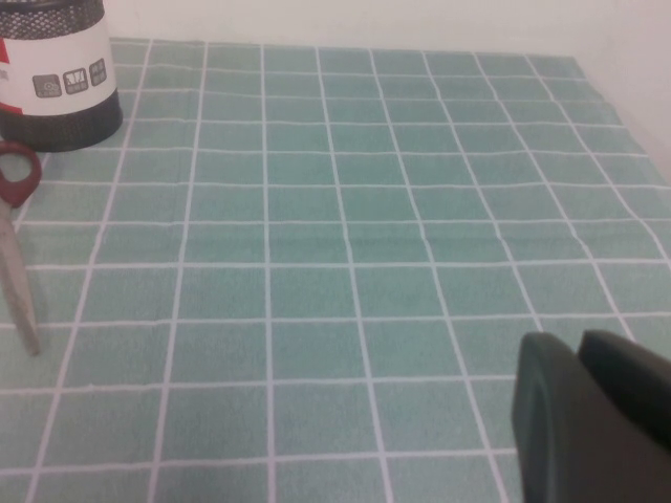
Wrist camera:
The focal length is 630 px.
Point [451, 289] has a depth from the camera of 36.1 centimeters.
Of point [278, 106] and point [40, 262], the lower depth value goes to point [40, 262].
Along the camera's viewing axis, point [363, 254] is 37.6 centimeters out.
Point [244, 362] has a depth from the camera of 31.2 centimeters.
